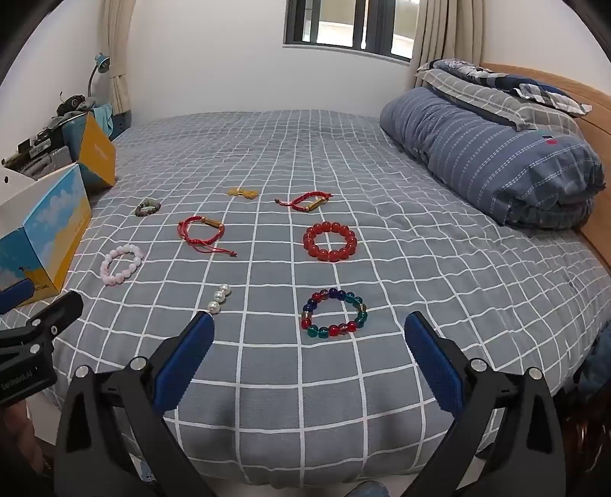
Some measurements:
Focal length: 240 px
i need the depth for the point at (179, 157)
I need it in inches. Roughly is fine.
25 in
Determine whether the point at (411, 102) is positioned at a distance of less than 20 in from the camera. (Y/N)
N
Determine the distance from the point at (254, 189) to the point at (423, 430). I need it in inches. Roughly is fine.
17 in
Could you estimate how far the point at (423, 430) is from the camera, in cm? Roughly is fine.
12 cm
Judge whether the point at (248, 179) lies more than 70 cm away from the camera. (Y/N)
N
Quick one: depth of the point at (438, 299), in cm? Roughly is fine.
23 cm
